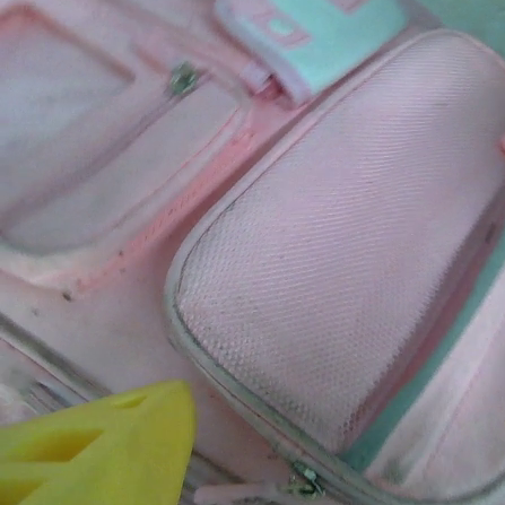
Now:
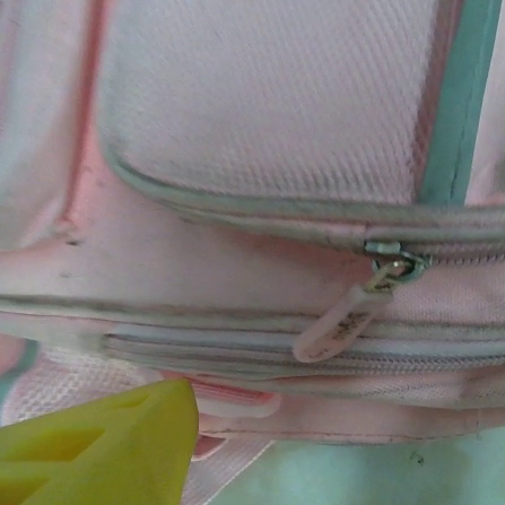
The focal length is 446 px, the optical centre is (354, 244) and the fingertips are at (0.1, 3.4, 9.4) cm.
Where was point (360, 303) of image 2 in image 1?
[271, 496]
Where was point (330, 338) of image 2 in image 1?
[230, 501]
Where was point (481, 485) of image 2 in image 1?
out of view
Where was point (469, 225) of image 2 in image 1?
[358, 490]
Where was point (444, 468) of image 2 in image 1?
out of view
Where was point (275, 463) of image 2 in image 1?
out of view
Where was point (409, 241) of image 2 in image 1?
[320, 476]
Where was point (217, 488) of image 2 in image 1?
out of view
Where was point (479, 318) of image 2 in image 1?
out of view
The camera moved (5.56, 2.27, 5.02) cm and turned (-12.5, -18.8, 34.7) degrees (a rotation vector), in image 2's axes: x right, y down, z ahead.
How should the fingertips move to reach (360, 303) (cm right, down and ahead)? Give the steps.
Match in image 1: (271, 496)
Lens distortion: small
Corrected for the turn = (271, 496) rotated by (12.5, 18.8, -34.7) degrees = (534, 352)
Disparity in x = 534 - 360 = 174 px
Pixels from centre = 534 - 354 = 180 px
Depth = (focal length * move right - pixels from centre * move ahead) / disparity = (446 * 5.56 - 180 * 5.02) / 174 = (2479.76 - 903.6) / 174 = 1576.16 / 174 = 9.1 cm
Right of the camera = (x - centre x) * depth / focal length = (360 - 354) * 9.1 / 446 = 0.1 cm
Down from the camera = (y - centre y) * depth / focal length = (303 - 244) * 9.1 / 446 = 1.2 cm
Offset = (right, down, depth) - fingertips = (0.1, 1.2, 9.1) - (0.1, 3.4, 9.4) = (0.0, -2.2, -0.3) cm
Would closing now pinch that exact spot? no
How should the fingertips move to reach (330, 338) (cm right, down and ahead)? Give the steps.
Match in image 1: (230, 501)
Lens distortion: small
Corrected for the turn = (230, 501) rotated by (12.5, 18.8, -34.7) degrees = (502, 372)
Disparity in x = 502 - 330 = 172 px
Pixels from centre = 502 - 354 = 148 px
Depth = (focal length * move right - pixels from centre * move ahead) / disparity = (446 * 5.56 - 148 * 5.02) / 172 = (2479.76 - 742.96) / 172 = 1736.8 / 172 = 10.1 cm
Right of the camera = (x - centre x) * depth / focal length = (330 - 354) * 10.1 / 446 = -0.5 cm
Down from the camera = (y - centre y) * depth / focal length = (338 - 244) * 10.1 / 446 = 2.1 cm
Offset = (right, down, depth) - fingertips = (-0.5, 2.1, 10.1) - (0.1, 3.4, 9.4) = (-0.6, -1.3, 0.7) cm
Would closing now pinch that exact spot? maybe
